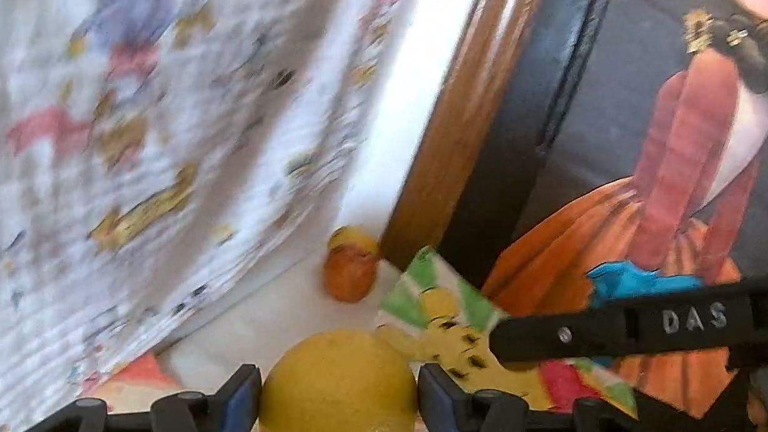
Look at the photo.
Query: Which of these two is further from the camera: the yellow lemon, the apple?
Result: the apple
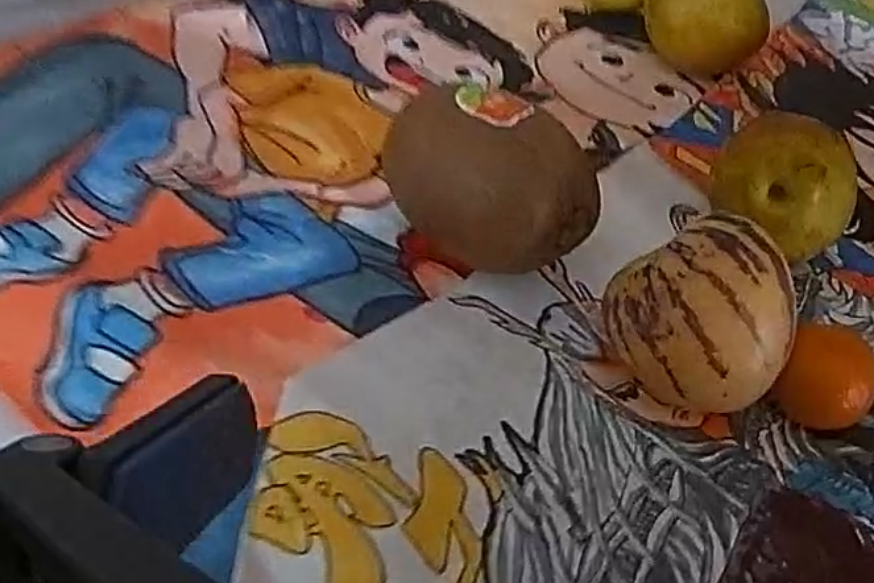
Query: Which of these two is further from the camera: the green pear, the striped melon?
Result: the green pear
